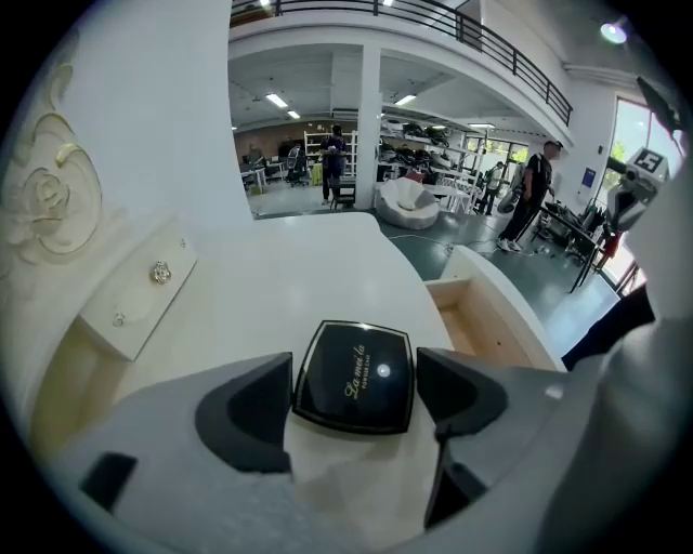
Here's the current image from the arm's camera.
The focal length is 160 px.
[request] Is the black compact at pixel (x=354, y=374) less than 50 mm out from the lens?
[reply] No.
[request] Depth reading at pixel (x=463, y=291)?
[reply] 291 mm.
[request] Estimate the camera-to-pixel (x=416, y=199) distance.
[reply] 2258 mm.
